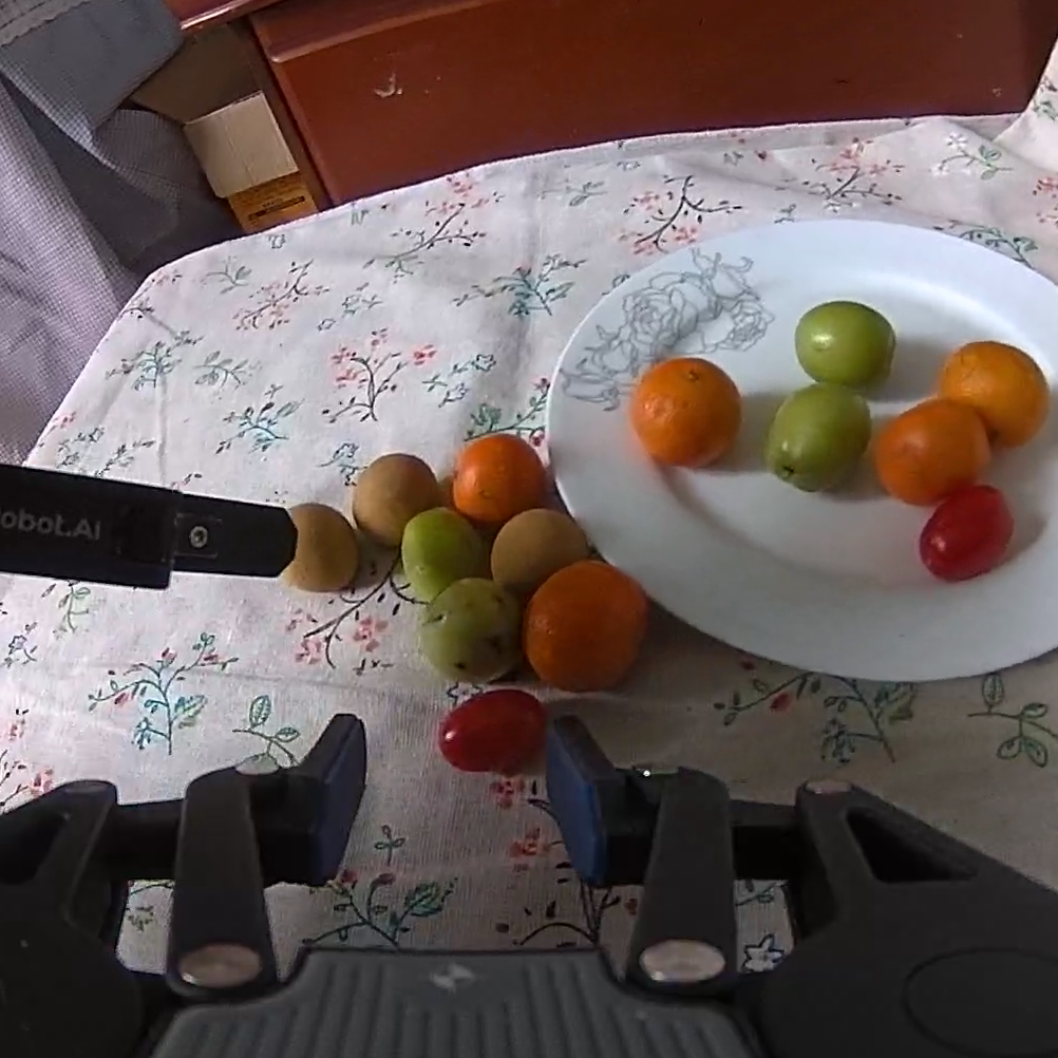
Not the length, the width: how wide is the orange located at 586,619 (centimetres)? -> Around 2.9 centimetres.
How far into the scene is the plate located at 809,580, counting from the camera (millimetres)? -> Around 192 millimetres.
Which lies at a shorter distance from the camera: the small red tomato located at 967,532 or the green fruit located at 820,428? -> The small red tomato.
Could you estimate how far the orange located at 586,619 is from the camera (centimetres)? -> Around 18.3 centimetres.
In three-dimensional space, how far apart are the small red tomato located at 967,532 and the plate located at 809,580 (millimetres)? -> Around 45 millimetres.
